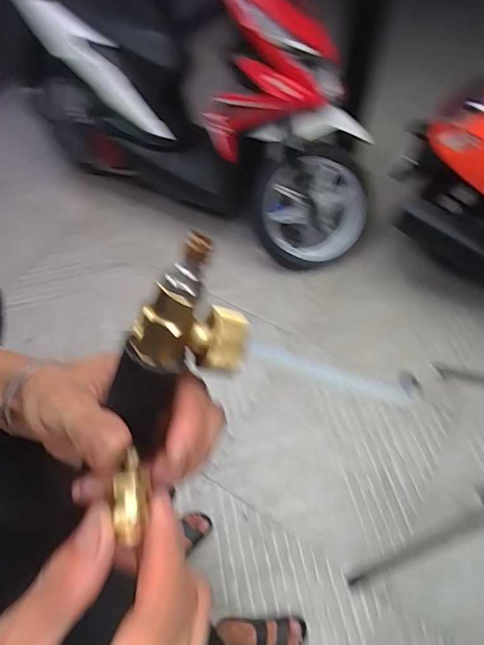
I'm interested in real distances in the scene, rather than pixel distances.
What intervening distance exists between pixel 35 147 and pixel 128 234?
0.631m

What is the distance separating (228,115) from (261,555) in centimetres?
140.1

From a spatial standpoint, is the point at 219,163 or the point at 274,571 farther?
the point at 219,163

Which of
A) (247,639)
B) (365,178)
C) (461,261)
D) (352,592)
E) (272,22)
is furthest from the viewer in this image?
(365,178)

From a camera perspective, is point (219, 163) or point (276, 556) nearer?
point (276, 556)

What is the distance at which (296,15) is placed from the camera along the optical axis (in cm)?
123.4

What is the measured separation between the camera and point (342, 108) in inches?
55.28

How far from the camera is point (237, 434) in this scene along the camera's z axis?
133.9 centimetres

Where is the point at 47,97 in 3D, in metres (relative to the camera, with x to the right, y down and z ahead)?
(-0.820, -0.955, 1.739)

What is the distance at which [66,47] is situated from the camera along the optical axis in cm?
150.8

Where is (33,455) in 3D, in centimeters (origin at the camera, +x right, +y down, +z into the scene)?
(-14.9, 9.5, 29.1)

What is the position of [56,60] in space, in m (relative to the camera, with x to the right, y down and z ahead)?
(-0.700, -0.994, 1.557)

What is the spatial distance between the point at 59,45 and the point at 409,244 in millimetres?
1478

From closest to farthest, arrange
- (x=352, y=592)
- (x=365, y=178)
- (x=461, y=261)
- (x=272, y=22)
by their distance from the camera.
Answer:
(x=352, y=592) → (x=272, y=22) → (x=461, y=261) → (x=365, y=178)

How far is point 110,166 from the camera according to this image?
1835 millimetres

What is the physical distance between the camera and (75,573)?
0.459 feet

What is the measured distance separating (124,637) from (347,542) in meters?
1.147

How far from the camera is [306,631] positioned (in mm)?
1005

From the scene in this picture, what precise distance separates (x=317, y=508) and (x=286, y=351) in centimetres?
55.4

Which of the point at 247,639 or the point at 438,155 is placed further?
the point at 438,155

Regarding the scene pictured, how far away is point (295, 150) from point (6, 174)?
4.754 feet

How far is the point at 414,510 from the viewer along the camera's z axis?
1150 millimetres

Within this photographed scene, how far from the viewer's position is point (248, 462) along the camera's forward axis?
4.218 feet
